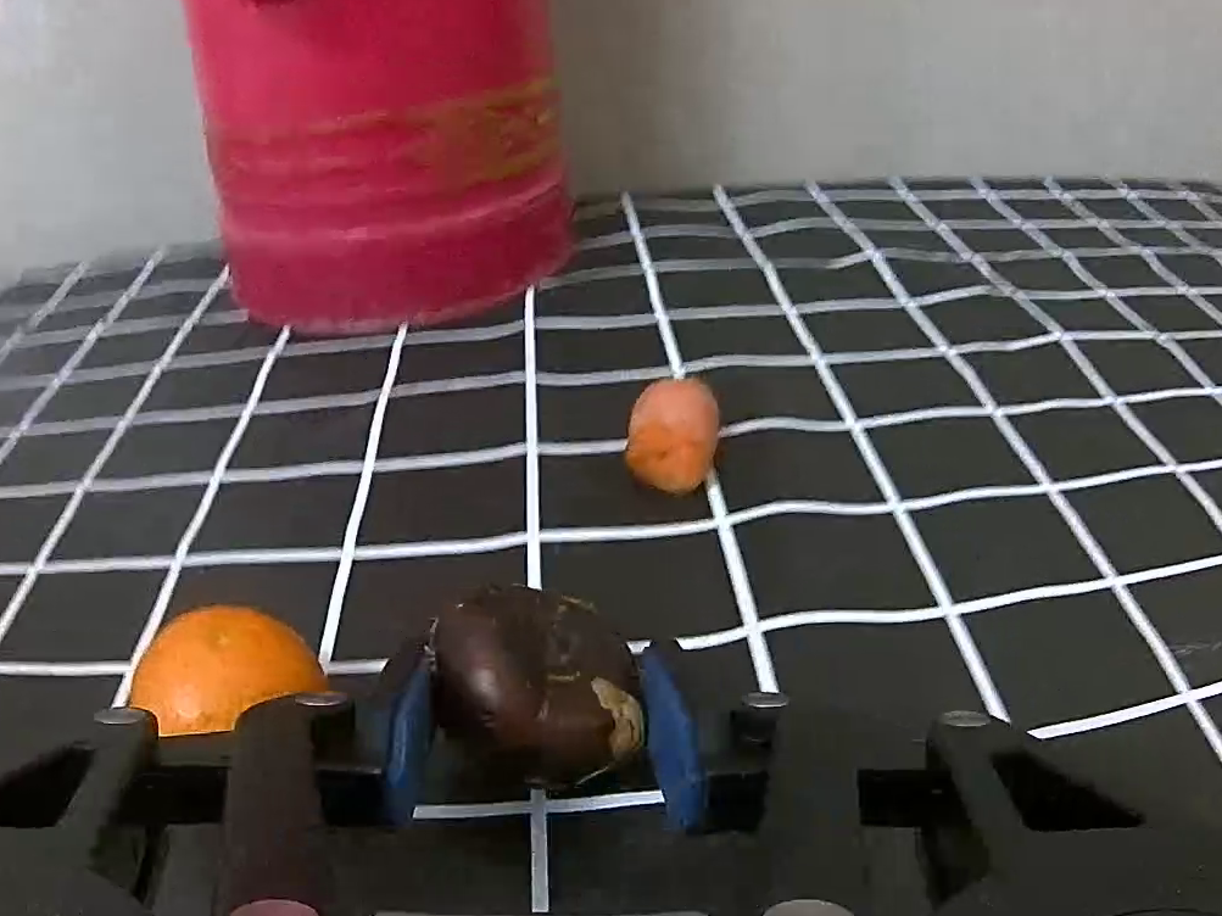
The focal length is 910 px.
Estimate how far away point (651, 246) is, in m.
0.369
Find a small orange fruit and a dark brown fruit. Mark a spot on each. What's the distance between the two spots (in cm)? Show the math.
Small orange fruit: pixel (670, 435), depth ≈ 22.4 cm
Dark brown fruit: pixel (529, 682), depth ≈ 12.6 cm
Gap in the image plane ≈ 4.9 cm
Depth gap = 22.4 − 12.6 = 9.8 cm
Distance = √(gap in the image plane² + depth gap²) = √(4.9² + 9.8²) = 11.0 cm
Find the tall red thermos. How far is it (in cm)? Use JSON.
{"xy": [370, 3], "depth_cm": 27.0}
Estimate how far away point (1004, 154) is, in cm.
43.9
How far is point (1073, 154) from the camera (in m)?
0.437
